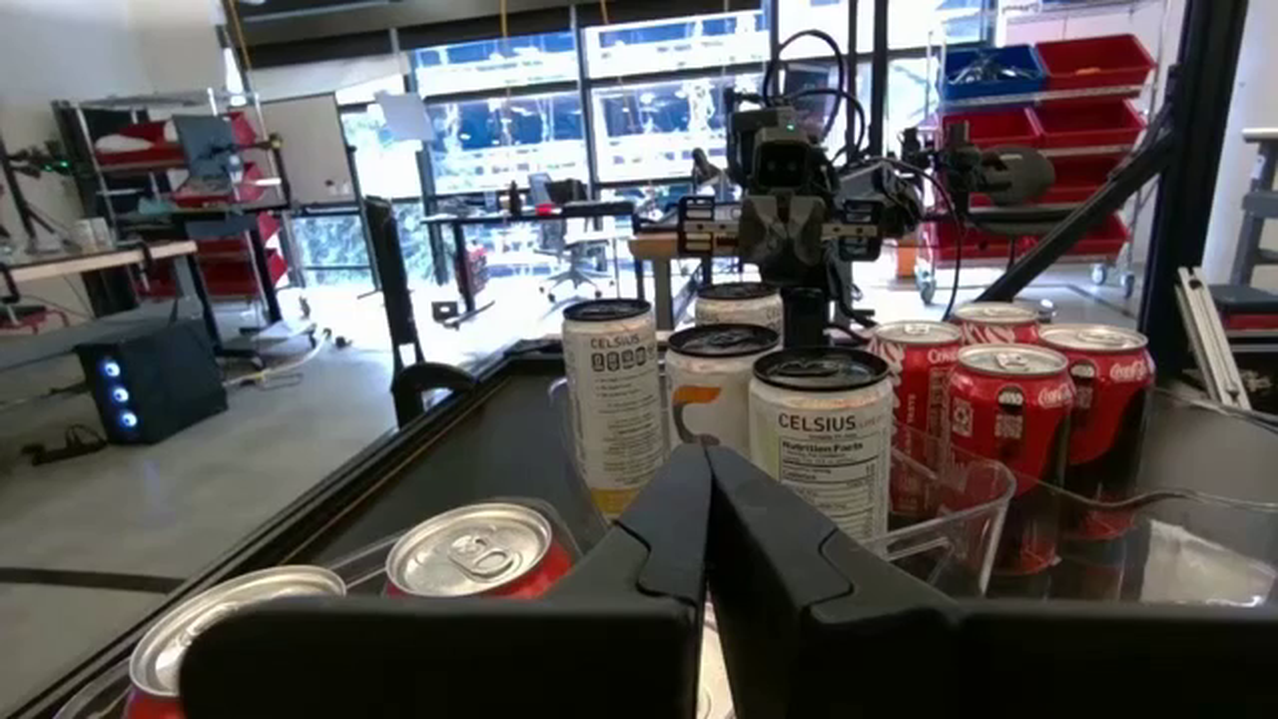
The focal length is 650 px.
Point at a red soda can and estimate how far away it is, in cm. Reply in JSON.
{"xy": [170, 626], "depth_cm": 19.7}
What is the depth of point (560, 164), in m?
4.299
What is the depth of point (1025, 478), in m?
0.349
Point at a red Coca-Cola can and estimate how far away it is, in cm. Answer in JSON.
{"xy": [482, 550], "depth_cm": 24.3}
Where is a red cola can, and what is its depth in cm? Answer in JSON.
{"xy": [1009, 398], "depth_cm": 35.2}
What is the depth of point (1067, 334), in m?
0.416
